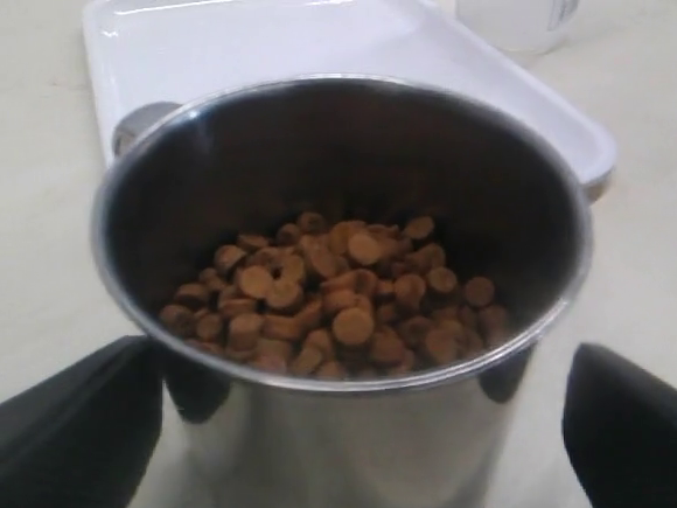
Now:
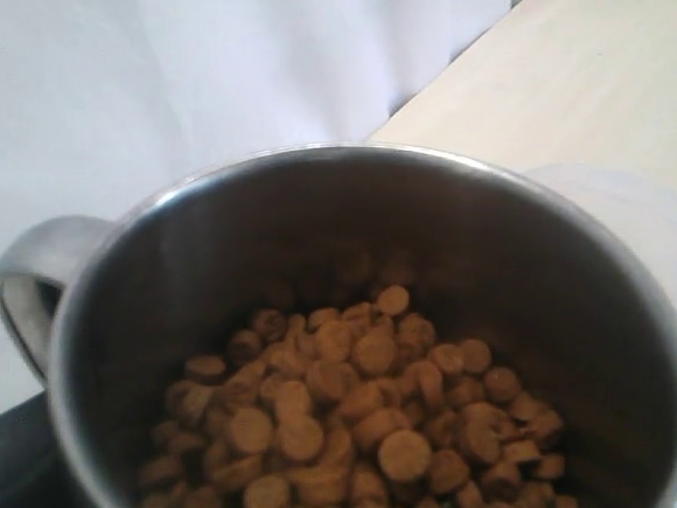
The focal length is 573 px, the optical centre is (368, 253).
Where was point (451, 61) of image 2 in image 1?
out of view
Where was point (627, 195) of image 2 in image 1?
out of view
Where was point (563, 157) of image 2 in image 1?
out of view
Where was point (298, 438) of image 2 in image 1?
on the gripper
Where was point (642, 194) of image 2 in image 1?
out of view
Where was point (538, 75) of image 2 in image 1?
out of view
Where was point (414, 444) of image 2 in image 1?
on the gripper
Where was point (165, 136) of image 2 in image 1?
out of view
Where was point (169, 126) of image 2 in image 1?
out of view
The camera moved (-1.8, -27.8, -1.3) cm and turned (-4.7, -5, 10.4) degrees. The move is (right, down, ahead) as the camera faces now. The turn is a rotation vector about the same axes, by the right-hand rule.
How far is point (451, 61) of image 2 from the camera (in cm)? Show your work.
Same point in image 1: out of view, so can't triangulate
Depth by eye: about 58.7 cm
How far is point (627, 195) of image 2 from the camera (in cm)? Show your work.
Same point in image 1: out of view, so can't triangulate
Depth by eye: about 43.2 cm
